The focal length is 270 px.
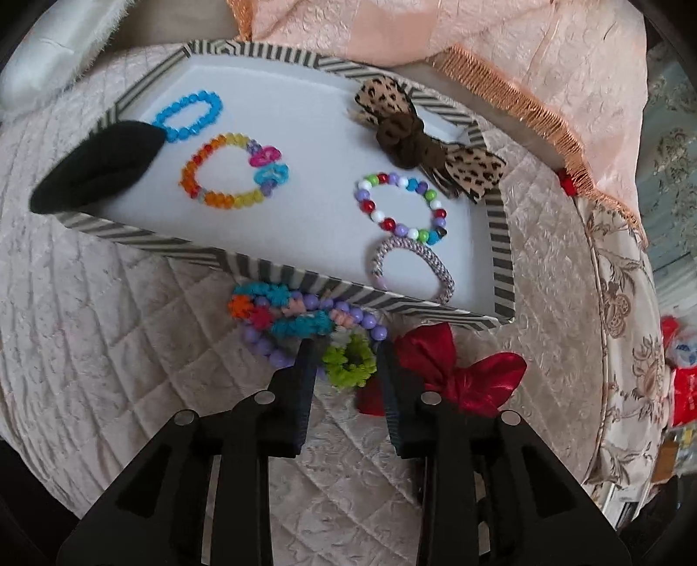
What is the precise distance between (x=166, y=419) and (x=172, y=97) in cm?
26.7

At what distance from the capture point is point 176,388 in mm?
115

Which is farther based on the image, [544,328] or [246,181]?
[544,328]

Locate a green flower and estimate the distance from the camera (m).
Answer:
(348,361), 0.137 m

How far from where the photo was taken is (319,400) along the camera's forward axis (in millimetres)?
137

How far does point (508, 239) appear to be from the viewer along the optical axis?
0.575 feet

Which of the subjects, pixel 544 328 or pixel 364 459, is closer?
pixel 364 459

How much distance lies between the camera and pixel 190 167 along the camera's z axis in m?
0.15

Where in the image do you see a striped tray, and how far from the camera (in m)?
[279, 274], 0.125 m

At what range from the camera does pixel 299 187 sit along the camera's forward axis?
0.568 ft

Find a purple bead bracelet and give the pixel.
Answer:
(265, 343)

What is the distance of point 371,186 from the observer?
0.19 meters

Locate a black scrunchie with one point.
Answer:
(96, 173)

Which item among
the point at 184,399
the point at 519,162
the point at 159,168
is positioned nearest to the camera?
the point at 184,399

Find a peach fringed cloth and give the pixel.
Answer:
[500, 57]

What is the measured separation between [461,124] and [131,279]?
0.33m

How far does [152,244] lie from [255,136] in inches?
4.56

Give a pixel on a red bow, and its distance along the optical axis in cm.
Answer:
(461, 379), 14.1 cm

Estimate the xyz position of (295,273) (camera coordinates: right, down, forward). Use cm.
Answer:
(-2.3, -0.6, 12.2)

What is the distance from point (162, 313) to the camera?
126mm

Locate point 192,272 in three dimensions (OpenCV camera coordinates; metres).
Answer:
(-0.089, -0.008, 0.139)

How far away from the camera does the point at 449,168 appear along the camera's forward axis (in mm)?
203

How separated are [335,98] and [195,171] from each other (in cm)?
15.6
